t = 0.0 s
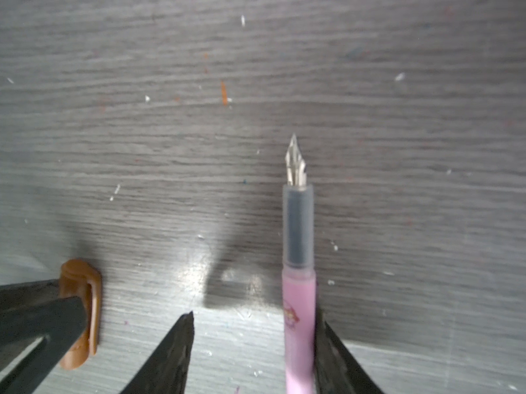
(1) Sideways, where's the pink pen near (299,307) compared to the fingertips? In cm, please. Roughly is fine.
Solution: Right: 2 cm.
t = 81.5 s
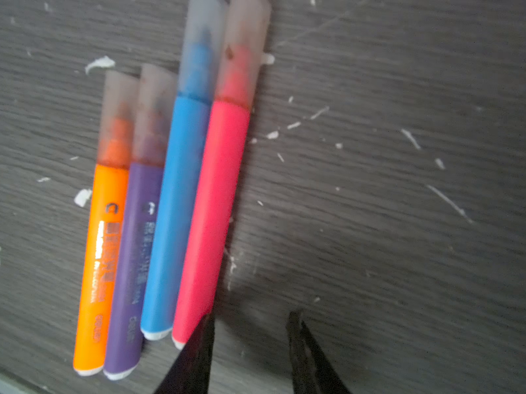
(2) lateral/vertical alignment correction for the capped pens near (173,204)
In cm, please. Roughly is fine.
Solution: Left: 3 cm, up: 5 cm.
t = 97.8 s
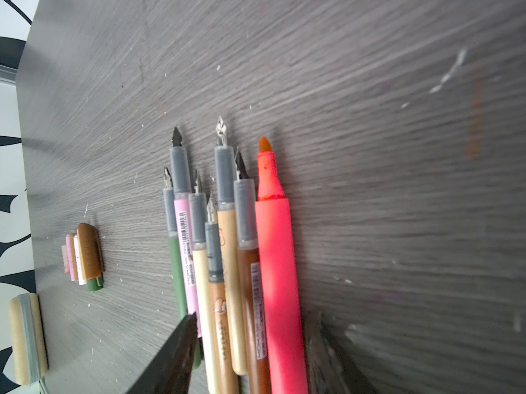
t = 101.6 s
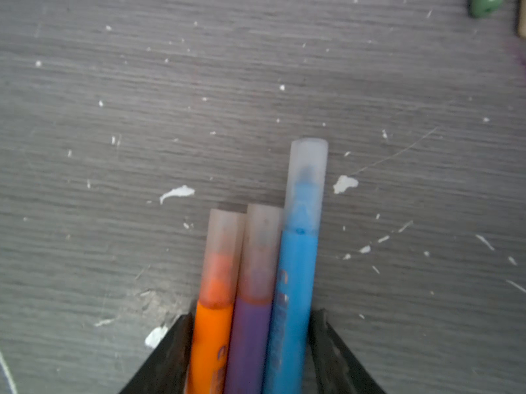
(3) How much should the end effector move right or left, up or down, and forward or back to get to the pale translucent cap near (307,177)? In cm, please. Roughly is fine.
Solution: Right: 2 cm, up: 5 cm, forward: 2 cm.
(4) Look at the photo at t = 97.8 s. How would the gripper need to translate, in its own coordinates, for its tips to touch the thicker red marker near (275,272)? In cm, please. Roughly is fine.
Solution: Right: 1 cm, up: 2 cm, forward: 1 cm.
